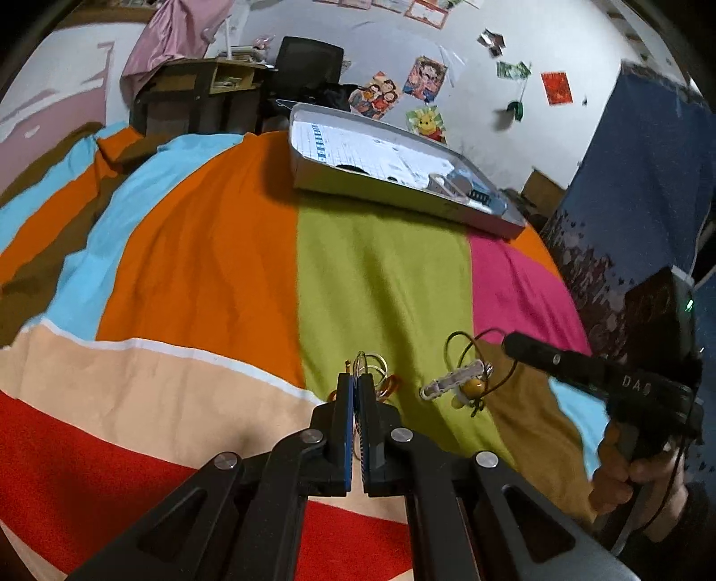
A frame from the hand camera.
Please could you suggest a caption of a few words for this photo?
Gripper over a colourful striped cloth
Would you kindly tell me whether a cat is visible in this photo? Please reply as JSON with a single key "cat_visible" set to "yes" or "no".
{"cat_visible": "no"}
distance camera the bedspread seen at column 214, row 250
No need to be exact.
8 inches
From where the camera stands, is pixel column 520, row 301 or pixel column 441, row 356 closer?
Pixel column 441, row 356
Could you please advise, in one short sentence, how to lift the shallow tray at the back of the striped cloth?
Hold it by opposite sides and keep it level so that nothing inside slides out.
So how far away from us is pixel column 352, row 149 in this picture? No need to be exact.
13 inches
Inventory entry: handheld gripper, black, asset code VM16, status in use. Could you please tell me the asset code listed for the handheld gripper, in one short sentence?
The asset code listed for the handheld gripper is VM16.
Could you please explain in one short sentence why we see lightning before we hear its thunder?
Light travels through air much faster than sound does.
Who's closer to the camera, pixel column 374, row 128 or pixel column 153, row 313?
Pixel column 153, row 313
